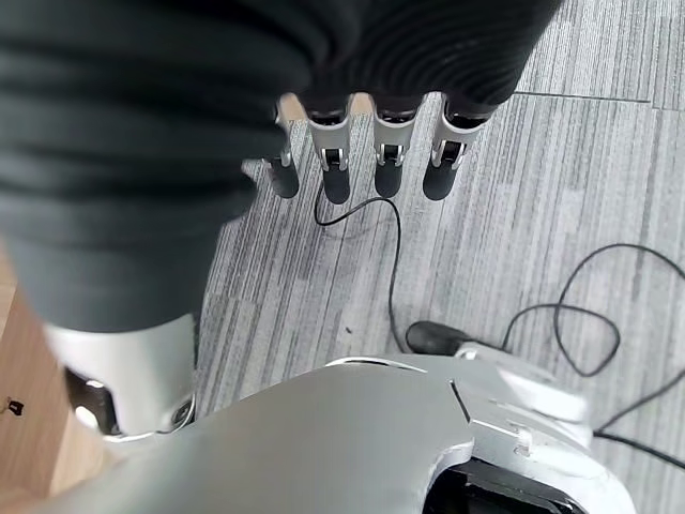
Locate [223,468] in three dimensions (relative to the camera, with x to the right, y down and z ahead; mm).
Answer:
(-30, 57, 99)

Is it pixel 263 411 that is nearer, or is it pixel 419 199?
pixel 263 411

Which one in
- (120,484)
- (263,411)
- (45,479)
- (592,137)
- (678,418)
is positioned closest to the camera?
(120,484)

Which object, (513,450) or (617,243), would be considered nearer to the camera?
(513,450)

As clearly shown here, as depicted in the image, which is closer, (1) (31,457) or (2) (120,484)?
(2) (120,484)

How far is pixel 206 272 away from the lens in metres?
0.075

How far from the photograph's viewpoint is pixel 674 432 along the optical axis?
19.28 inches

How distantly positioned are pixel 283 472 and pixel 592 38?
86.7 cm

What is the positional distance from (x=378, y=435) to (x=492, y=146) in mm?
654

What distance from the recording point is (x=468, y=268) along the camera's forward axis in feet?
1.991

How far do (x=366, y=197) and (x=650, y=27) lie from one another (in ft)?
1.919

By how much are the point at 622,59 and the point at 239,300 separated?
84.1cm

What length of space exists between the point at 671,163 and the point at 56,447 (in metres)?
1.223

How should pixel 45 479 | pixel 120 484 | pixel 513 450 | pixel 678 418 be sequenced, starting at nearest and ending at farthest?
pixel 120 484, pixel 513 450, pixel 678 418, pixel 45 479

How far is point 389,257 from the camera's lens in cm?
64.7

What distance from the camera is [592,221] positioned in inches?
22.37

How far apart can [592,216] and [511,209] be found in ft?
0.407

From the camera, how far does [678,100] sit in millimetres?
559

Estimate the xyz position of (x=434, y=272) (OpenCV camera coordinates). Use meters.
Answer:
(0.198, -0.002, 0.620)

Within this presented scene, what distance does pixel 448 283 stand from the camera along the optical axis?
61.1cm

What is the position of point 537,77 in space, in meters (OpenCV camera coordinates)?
(0.392, -0.362, 0.627)

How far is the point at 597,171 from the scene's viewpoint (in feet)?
1.895

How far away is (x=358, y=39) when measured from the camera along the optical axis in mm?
60
